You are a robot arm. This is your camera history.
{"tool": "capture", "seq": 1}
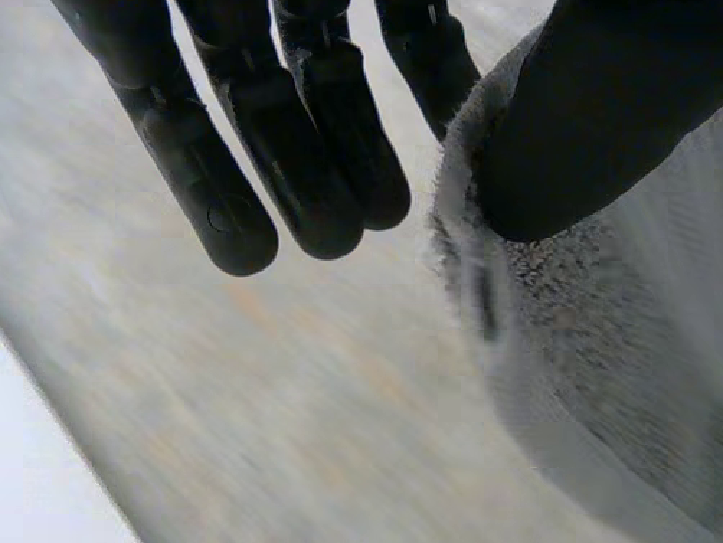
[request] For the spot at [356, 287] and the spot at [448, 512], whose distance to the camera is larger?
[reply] The spot at [356, 287]
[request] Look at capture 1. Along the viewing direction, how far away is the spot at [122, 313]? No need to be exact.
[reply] About 0.62 meters
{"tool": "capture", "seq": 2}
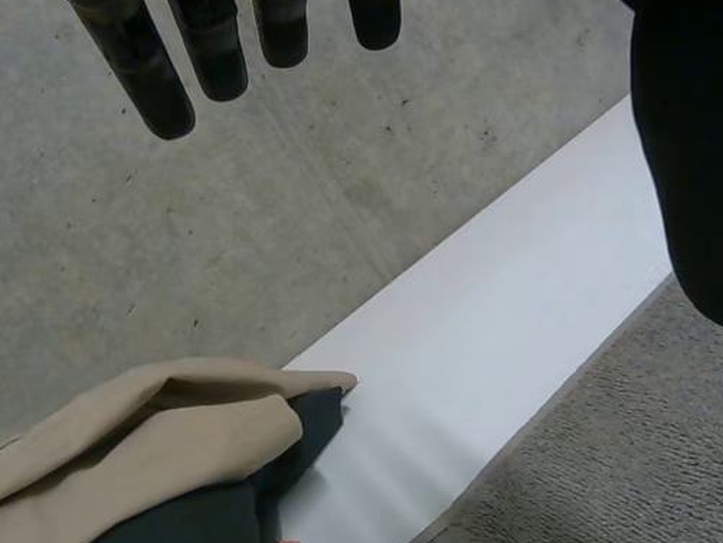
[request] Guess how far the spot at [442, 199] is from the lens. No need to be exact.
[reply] About 0.70 meters
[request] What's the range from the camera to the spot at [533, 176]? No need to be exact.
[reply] About 0.71 meters
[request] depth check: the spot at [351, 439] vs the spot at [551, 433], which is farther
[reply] The spot at [351, 439]
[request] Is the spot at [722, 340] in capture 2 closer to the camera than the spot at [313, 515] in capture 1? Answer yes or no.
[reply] Yes
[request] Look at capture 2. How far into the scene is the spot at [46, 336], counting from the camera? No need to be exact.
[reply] About 0.57 meters
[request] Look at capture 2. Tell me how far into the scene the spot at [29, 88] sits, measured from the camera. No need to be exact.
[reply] About 0.55 meters
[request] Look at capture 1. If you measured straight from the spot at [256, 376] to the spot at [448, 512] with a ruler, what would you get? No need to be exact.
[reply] About 0.22 meters
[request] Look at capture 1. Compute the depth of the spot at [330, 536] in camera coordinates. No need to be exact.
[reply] About 0.50 meters
